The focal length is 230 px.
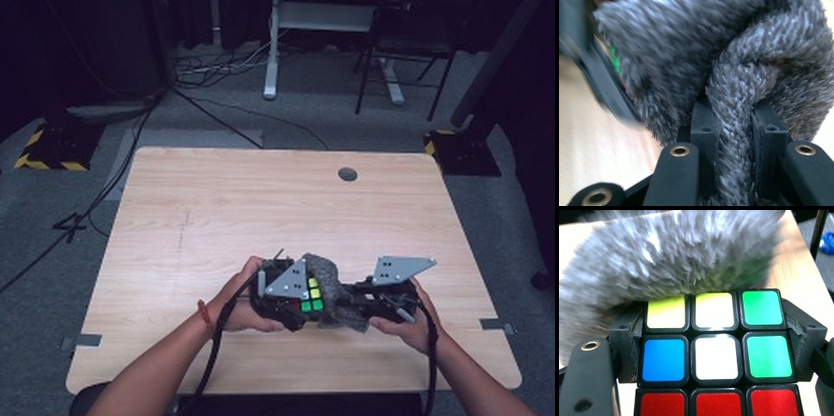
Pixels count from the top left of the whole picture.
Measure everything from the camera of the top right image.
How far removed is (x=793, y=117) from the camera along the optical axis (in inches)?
3.88

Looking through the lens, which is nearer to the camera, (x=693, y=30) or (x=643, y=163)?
(x=693, y=30)

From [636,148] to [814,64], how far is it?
0.573 feet

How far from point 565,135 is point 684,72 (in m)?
0.200

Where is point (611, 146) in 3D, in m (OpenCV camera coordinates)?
(-0.078, 0.040, 0.222)

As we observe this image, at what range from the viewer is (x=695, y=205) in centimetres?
5.1

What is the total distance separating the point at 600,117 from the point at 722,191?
198mm

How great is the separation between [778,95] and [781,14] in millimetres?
31

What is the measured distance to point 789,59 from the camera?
0.084 meters

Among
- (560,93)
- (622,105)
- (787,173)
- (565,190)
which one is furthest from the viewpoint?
(560,93)

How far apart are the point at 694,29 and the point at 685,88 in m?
0.022

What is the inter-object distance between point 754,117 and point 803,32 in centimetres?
3.3

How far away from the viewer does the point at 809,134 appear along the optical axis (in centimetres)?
11.0

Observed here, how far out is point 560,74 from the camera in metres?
0.296

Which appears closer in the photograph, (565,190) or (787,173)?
(787,173)

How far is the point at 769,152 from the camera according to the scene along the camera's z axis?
0.074 meters

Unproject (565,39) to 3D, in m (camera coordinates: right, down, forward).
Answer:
(-0.059, -0.029, 0.108)

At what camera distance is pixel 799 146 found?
0.232ft

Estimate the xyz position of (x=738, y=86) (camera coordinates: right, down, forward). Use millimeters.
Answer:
(15, -6, 81)

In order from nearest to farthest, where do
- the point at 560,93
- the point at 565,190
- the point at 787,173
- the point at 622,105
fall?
the point at 787,173 → the point at 622,105 → the point at 565,190 → the point at 560,93

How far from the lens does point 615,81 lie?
0.105 metres

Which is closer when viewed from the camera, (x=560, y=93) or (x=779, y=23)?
(x=779, y=23)

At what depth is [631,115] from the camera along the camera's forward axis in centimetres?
9.0
